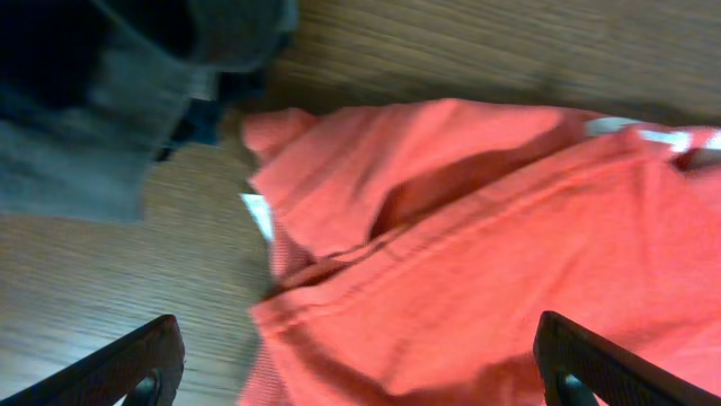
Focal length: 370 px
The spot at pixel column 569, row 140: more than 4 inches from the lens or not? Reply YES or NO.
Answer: YES
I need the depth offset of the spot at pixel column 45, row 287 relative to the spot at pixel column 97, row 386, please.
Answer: 4.5 inches
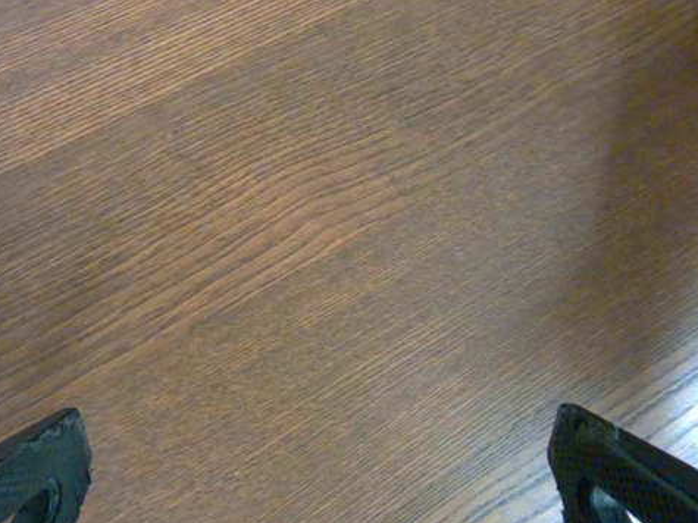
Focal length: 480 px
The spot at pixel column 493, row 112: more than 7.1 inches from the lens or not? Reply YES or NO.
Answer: YES
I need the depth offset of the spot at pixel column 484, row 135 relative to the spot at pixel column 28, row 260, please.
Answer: 1.9 inches
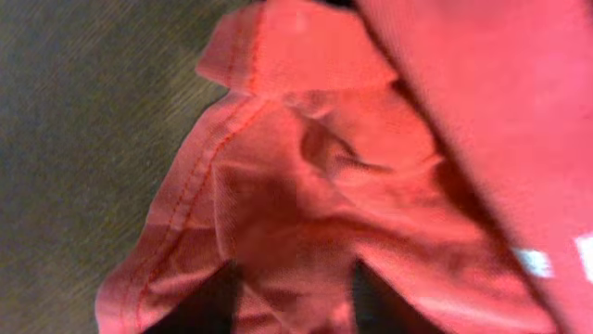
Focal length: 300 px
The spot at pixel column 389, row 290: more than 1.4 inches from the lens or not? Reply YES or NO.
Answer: YES
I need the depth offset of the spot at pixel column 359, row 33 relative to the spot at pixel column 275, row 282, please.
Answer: -1.0 inches
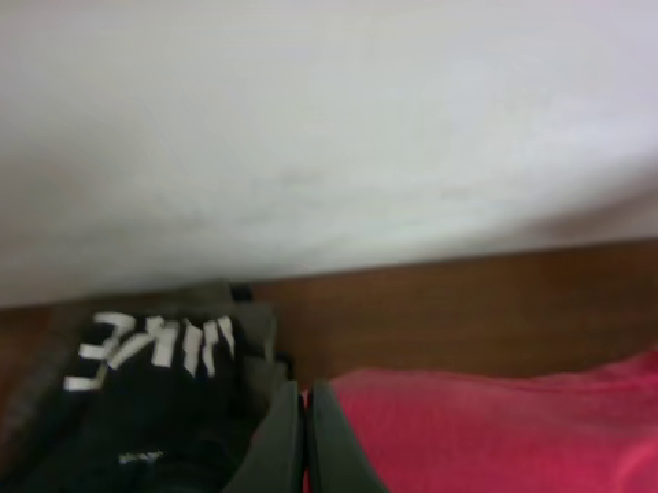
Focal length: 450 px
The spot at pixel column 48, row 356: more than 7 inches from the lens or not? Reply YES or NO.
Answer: YES
